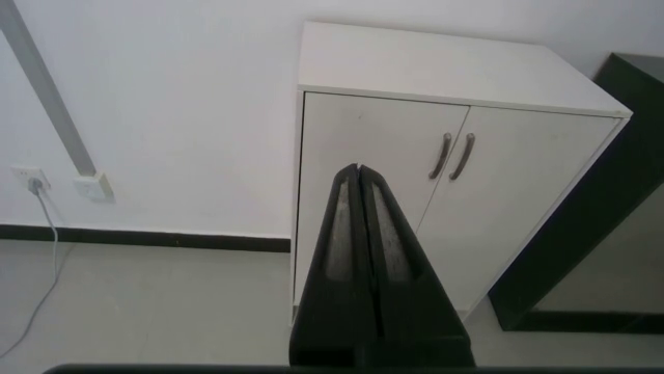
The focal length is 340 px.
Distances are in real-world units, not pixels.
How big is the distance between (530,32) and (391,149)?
0.434 meters

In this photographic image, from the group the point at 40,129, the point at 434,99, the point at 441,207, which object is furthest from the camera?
the point at 40,129

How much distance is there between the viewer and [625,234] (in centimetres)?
70.0

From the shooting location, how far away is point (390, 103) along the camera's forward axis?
471 millimetres

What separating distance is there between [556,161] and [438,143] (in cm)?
21.4

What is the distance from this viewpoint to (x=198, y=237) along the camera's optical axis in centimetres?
106.4

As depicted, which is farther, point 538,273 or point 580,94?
point 538,273

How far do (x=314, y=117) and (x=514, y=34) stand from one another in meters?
0.496

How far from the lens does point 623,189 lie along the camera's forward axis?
66.3cm

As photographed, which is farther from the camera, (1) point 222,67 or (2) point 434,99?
(1) point 222,67

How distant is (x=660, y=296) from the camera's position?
0.935 meters

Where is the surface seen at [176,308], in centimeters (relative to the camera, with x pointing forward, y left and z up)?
(97.0, 44.4, -33.7)

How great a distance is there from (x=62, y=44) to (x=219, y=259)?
681 mm

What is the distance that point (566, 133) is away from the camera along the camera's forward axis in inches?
20.58

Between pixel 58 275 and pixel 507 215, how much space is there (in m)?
1.219

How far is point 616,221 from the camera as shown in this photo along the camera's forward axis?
2.194ft

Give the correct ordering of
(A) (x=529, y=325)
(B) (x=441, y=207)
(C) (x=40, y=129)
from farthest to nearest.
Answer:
(A) (x=529, y=325) > (C) (x=40, y=129) > (B) (x=441, y=207)

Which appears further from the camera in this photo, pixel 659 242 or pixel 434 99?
pixel 659 242

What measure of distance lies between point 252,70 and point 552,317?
42.12 inches

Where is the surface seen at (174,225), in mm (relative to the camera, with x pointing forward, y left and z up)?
(1044, 483, -107)

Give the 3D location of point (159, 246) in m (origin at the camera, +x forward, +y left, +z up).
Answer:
(1.084, 0.553, -0.179)

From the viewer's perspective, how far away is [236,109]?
0.774m

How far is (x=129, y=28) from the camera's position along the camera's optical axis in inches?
25.64
